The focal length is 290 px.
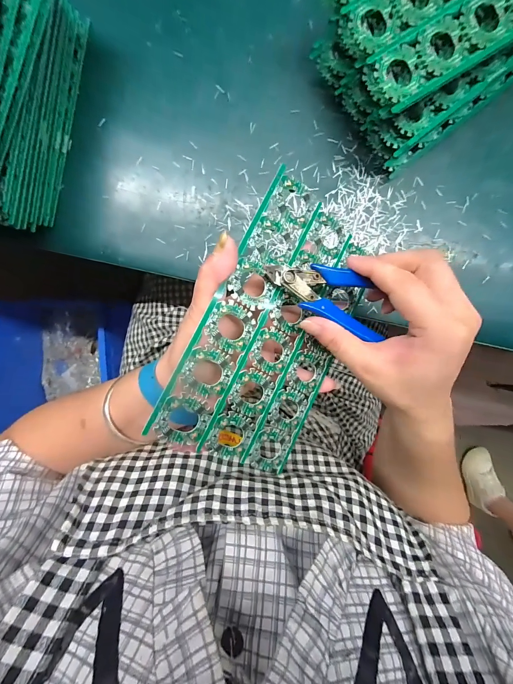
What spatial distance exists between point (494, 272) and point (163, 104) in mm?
383

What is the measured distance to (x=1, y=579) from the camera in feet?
0.50

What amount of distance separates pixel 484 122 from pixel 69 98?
41.2 cm

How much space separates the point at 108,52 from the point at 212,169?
152 millimetres

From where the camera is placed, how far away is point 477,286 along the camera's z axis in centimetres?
30.4

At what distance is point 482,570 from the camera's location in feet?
0.79

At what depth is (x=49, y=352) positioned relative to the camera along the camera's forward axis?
3.531 ft

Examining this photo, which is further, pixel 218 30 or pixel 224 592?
pixel 218 30

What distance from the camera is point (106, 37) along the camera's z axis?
286 mm

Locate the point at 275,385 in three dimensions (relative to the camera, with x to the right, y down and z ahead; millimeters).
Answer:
(15, 34, 221)

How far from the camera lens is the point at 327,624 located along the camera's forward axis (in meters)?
0.15

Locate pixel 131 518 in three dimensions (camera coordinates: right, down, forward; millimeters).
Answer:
(-82, 115, 187)

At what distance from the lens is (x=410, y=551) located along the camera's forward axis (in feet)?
0.68

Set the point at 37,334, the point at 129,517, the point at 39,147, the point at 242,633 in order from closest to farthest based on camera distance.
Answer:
1. the point at 242,633
2. the point at 129,517
3. the point at 39,147
4. the point at 37,334

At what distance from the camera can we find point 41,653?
0.433 feet

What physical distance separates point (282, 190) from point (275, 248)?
0.04m

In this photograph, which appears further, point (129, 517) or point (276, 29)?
point (276, 29)

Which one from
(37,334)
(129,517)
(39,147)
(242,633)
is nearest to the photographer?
(242,633)

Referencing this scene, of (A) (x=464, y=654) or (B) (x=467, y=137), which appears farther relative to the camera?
(B) (x=467, y=137)

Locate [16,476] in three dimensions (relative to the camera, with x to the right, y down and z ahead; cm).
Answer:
(-18.0, 10.1, 21.5)

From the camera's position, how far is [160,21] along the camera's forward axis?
0.28 meters

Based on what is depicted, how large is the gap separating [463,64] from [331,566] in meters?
0.36

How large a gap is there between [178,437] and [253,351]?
0.08m
